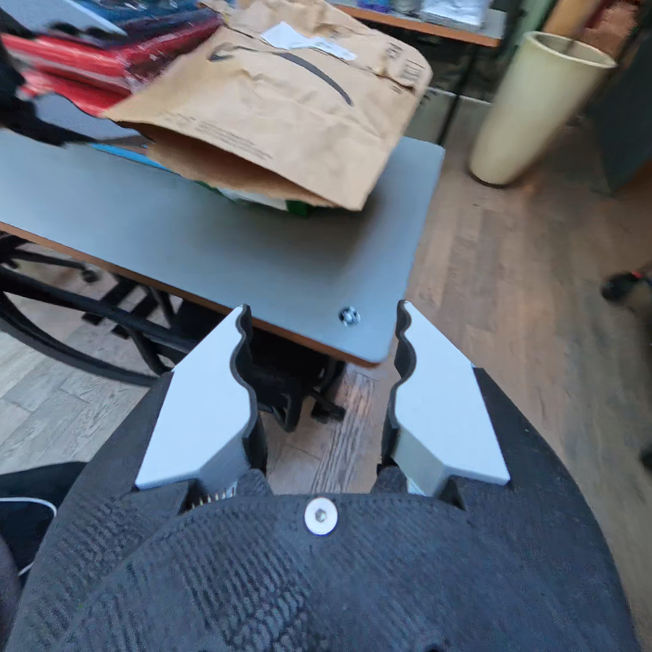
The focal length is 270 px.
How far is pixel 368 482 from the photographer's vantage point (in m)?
1.10

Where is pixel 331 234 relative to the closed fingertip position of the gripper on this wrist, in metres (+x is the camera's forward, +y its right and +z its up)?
(0.405, 0.012, 0.174)

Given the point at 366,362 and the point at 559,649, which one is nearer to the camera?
the point at 559,649

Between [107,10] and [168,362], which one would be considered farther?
[168,362]

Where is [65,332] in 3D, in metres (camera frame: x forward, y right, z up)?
(1.322, -1.261, -0.032)

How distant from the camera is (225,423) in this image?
0.07m

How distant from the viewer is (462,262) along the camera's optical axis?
71.96 inches

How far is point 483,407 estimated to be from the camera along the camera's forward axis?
76 mm

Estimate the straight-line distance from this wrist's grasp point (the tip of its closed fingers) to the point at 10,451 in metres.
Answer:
1.58

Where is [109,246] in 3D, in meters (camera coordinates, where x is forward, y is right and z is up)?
(0.491, -0.388, 0.144)

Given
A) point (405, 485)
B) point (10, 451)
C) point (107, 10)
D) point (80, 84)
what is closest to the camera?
point (405, 485)

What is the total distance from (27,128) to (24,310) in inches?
66.45

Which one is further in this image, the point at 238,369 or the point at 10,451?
the point at 10,451

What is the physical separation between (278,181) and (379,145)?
15.6 centimetres

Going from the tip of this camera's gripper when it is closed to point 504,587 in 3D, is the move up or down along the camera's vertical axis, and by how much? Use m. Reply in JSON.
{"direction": "down", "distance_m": 0.053}

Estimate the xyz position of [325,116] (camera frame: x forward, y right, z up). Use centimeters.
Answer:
(39.0, -0.1, 29.9)

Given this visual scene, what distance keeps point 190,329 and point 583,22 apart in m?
2.90

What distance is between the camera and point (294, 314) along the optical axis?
44.7 centimetres

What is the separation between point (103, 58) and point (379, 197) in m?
0.52

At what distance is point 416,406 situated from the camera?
3.02 inches

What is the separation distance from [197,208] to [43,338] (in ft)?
1.17

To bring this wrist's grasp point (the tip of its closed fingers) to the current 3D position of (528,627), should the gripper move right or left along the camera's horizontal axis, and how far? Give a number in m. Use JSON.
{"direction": "right", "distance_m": 0.030}

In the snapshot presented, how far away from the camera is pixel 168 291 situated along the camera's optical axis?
47.9 cm

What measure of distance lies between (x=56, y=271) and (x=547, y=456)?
211.6 centimetres

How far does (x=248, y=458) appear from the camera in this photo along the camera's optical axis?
73mm

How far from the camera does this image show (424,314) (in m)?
1.57

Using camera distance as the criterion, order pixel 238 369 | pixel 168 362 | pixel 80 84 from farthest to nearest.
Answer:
pixel 168 362, pixel 80 84, pixel 238 369
